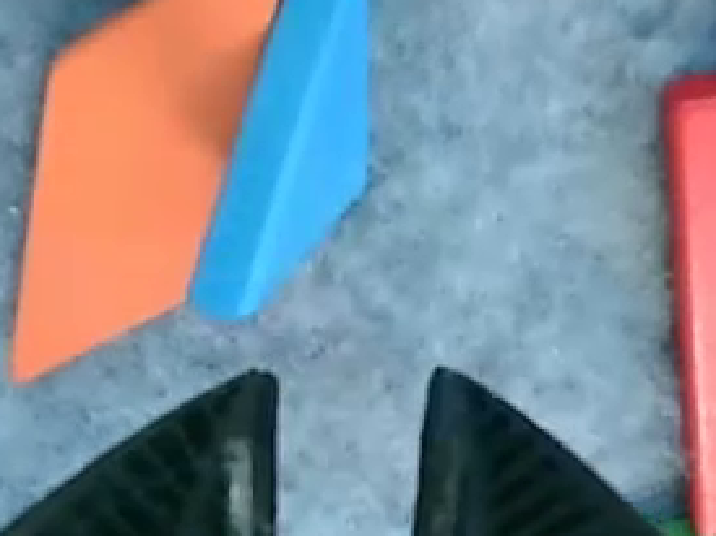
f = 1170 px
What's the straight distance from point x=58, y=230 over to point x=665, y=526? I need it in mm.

Best guess: 97mm.

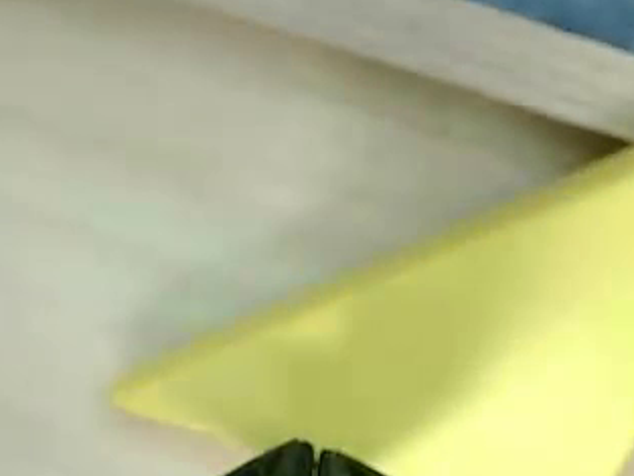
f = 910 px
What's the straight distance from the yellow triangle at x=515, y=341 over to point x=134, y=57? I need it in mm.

Best guess: 60mm.

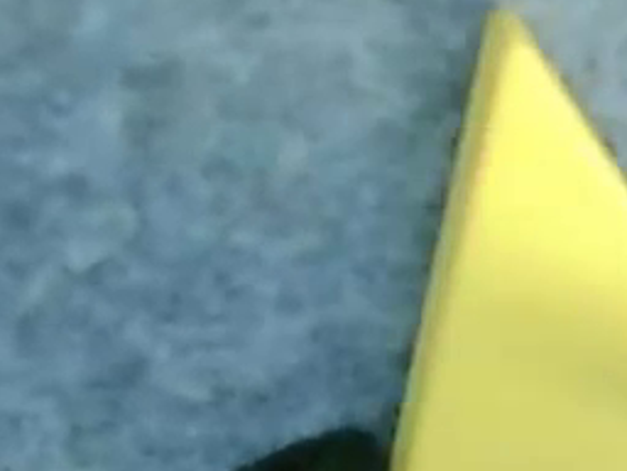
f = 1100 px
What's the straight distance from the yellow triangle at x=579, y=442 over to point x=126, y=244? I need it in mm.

Best guess: 46mm.

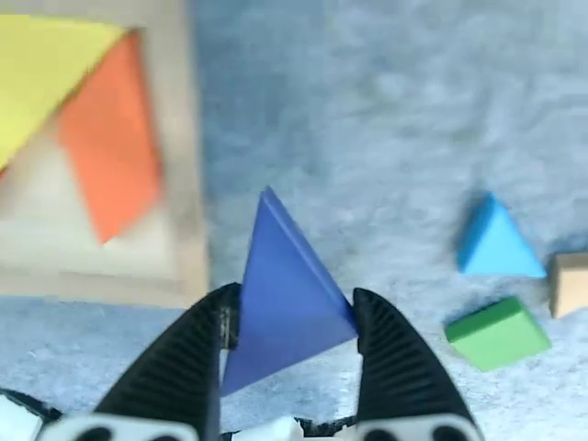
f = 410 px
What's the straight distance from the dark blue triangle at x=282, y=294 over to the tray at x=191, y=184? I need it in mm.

Best guess: 46mm.

